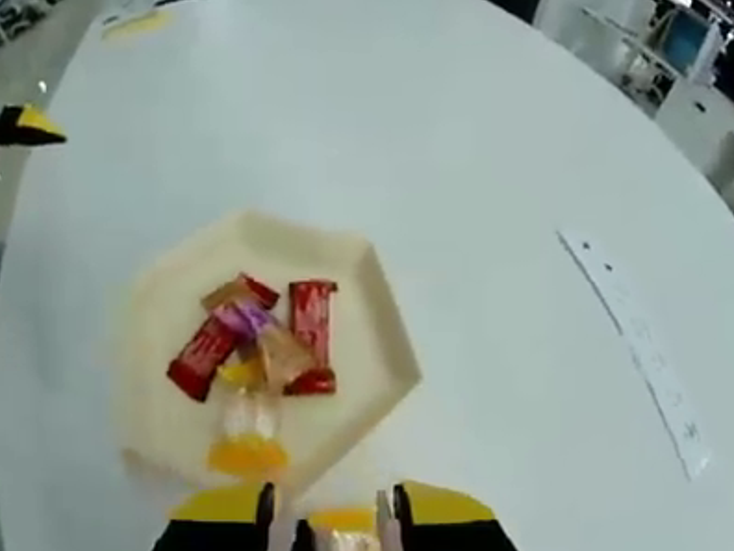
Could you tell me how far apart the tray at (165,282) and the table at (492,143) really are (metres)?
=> 0.412 metres
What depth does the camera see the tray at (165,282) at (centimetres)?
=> 27.3 centimetres
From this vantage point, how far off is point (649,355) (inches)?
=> 12.6 inches
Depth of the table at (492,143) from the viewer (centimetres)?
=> 47.3 centimetres
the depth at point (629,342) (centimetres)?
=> 32.5 centimetres
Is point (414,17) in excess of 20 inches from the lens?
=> yes
